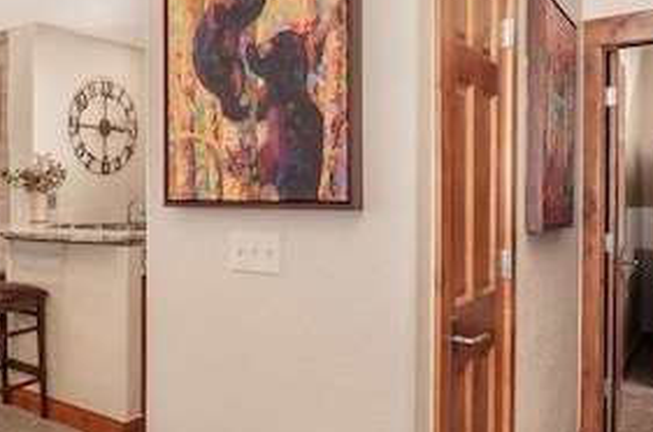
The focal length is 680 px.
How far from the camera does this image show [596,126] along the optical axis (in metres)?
3.50

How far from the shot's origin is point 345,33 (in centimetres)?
162

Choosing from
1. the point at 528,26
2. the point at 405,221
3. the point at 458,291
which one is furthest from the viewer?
the point at 528,26

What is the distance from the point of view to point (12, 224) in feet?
16.4

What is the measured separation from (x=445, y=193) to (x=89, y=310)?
93.2 inches

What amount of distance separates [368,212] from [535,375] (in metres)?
1.43

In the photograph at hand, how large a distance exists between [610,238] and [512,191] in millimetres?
1488

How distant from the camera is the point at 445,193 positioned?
1.72m

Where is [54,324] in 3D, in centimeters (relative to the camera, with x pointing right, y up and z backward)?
(-153, -61, -357)

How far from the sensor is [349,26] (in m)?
1.61

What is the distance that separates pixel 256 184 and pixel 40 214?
157 inches

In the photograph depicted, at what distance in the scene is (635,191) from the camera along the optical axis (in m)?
6.54

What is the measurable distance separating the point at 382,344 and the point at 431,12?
0.76 metres

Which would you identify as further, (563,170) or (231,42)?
(563,170)

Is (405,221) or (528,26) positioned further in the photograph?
(528,26)

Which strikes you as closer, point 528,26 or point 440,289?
point 440,289

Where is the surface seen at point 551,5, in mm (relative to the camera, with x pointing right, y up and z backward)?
(770, 755, -2719)

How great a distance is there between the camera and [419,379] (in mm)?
1617

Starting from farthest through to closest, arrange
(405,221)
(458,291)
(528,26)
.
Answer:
(528,26), (458,291), (405,221)

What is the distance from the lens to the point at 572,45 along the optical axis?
3239mm

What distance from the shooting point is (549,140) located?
2720 millimetres

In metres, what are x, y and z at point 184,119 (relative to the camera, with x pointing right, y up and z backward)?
(-0.41, 0.27, -1.88)

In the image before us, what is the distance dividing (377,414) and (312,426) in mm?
189
